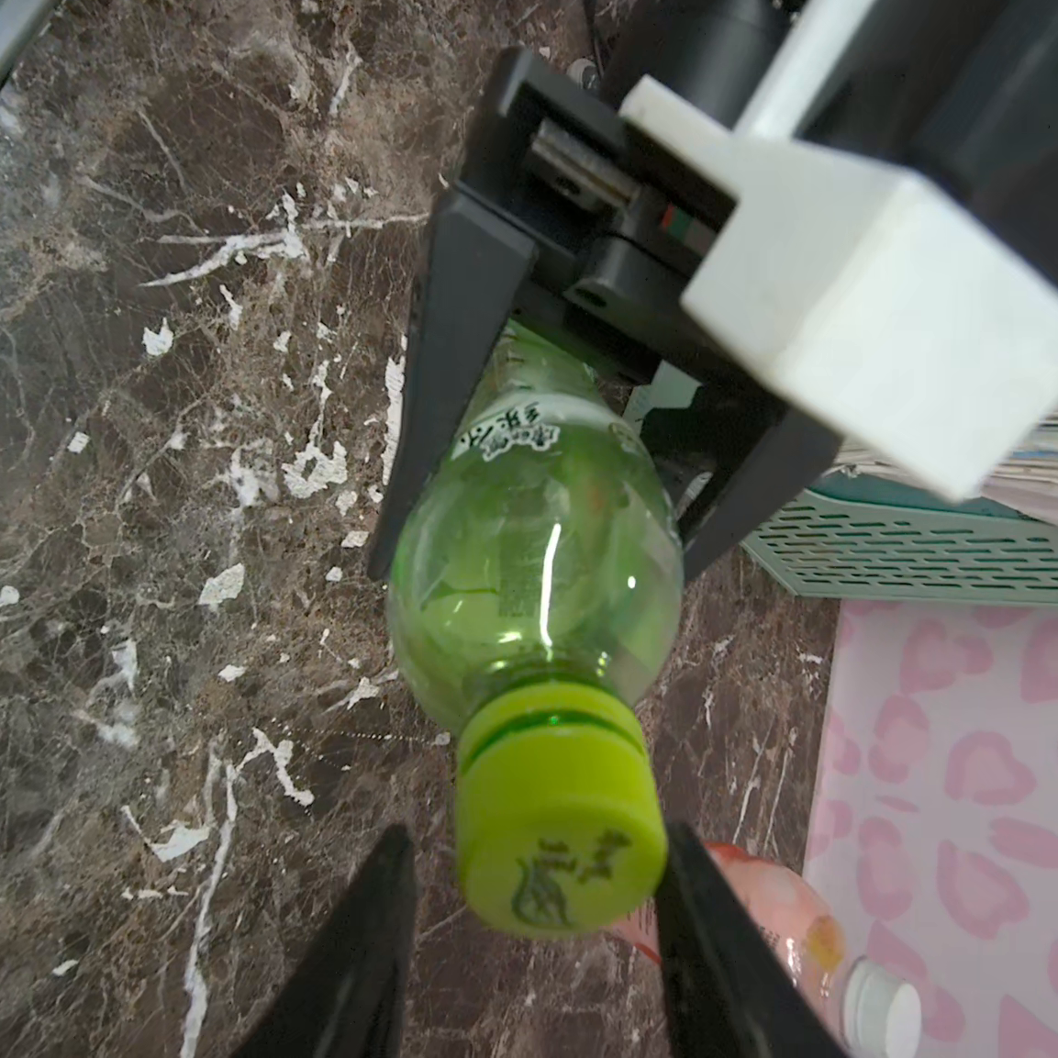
The breadth of the yellow-green cap located at (561,838) is about 2.7 cm.
